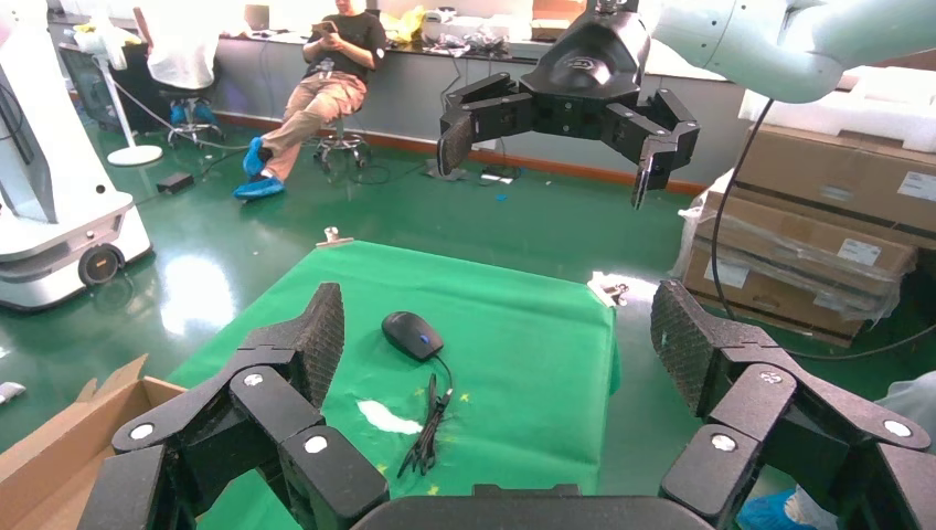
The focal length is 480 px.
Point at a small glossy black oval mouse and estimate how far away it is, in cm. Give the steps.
Pixel: (411, 334)
Edges: (399, 348), (426, 321)
Span in the image = √((426 - 399)² + (348 - 321)²) = 38 px
Physical span ≈ 5.9 cm
Depth = focal length × physical span / span in the image = 480 × 5.9 / 38 = 74.5 cm
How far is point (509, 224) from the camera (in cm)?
261.3
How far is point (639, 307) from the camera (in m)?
2.035
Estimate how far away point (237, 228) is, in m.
2.505
